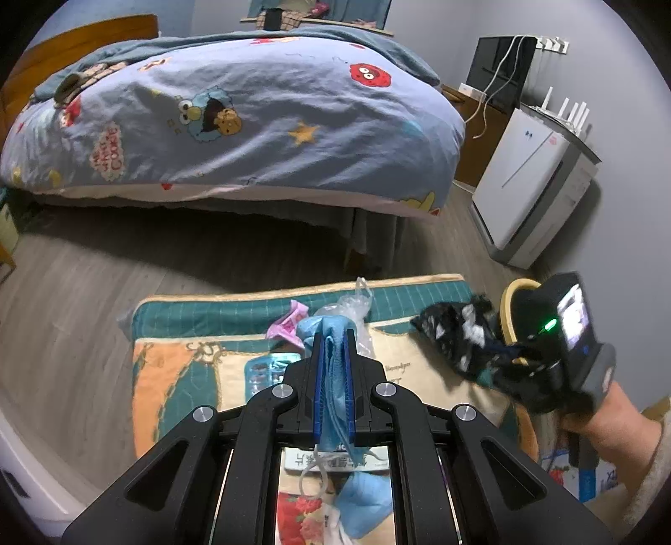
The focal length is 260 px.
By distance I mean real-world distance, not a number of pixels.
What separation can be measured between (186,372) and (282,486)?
0.166 m

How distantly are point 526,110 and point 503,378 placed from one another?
1065 mm

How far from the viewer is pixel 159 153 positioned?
1.384ft

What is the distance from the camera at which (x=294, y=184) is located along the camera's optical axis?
0.429 m

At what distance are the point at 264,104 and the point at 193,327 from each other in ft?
1.274

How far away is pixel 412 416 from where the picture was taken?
2.45 inches

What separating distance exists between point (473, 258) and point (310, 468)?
0.900 meters

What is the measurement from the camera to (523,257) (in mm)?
857

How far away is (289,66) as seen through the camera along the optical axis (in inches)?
13.83

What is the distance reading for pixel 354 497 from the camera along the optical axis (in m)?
0.180

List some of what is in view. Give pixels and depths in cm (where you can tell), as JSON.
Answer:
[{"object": "clear plastic bag", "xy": [357, 306]}, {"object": "pink wrapper", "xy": [289, 323]}, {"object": "patterned mat", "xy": [185, 377], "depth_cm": 24.5}, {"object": "bed", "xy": [235, 118], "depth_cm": 39.0}, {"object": "light-blue face mask", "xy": [336, 369]}]

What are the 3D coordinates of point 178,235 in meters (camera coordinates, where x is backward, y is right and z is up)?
(-0.669, -0.477, 0.124)

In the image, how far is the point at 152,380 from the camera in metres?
0.229

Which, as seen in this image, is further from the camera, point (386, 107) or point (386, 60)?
point (386, 60)

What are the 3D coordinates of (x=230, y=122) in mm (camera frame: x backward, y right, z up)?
(-394, -199, 291)

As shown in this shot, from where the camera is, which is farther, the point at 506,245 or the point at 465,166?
the point at 465,166

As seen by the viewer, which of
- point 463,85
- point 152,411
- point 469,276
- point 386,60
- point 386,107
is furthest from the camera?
point 463,85

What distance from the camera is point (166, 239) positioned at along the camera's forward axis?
0.653 metres
